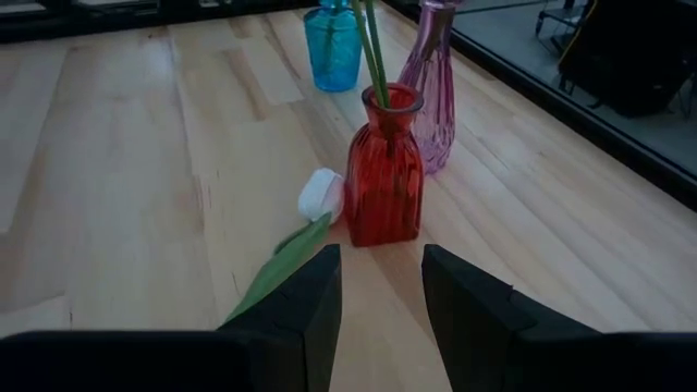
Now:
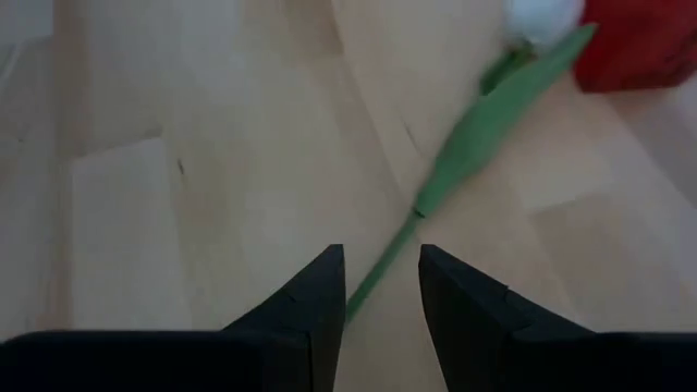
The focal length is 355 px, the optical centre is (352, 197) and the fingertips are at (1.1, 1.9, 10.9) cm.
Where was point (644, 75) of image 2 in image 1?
[384, 235]
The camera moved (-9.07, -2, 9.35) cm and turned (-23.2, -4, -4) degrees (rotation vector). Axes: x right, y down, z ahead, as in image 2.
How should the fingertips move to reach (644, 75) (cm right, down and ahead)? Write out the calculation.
In image 1: (384, 235)
Lens distortion: small
Without the rotation = (384, 235) rotated by (23.2, 4, 4) degrees = (414, 91)
Parallax in x = 414 - 644 = -230 px
Pixels from centre = 414 - 352 = 62 px
Depth = (focal length × move right - pixels from centre × move ahead) / parallax = (355 × (-9.07) - 62 × 9.35) / (-230) = (-3219.85 - 579.7) / (-230) = -3799.55 / (-230) = 16.5 cm
Right of the camera ≈ 13.8 cm
Down from the camera ≈ -5.8 cm
Offset = (right, down, depth) - fingertips = (13.8, -5.8, 16.5) - (1.1, 1.9, 10.9) = (12.7, -7.7, 5.6) cm
Would the fingertips close on that exact spot? no
